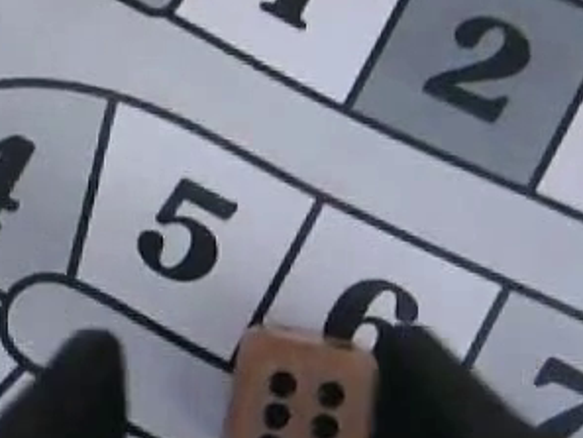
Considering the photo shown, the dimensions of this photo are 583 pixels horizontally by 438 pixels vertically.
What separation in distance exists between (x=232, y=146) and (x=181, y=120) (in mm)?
14

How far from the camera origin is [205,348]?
0.739 feet

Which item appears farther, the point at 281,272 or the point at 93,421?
the point at 281,272

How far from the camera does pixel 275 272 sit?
0.226m

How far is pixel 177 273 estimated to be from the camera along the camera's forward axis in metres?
0.225

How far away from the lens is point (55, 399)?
96 mm

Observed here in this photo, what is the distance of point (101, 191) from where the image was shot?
0.225 meters

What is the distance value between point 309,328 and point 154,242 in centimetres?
4.1

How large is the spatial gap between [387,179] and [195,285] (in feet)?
0.168

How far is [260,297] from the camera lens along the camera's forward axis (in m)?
0.226

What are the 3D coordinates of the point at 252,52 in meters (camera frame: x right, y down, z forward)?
(-0.009, -0.040, 0.228)

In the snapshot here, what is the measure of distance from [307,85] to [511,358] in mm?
78

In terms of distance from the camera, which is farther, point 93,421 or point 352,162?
point 352,162

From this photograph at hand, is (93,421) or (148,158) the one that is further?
(148,158)

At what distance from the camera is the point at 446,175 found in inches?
8.97

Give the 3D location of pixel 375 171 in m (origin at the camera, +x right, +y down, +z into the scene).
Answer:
(0.020, -0.011, 0.227)

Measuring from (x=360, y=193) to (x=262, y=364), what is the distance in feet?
0.168

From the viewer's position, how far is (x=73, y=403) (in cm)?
9.4

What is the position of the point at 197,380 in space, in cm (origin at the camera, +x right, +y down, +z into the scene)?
(-2.2, 3.7, 22.5)

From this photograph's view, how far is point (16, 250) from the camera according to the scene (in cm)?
22.4
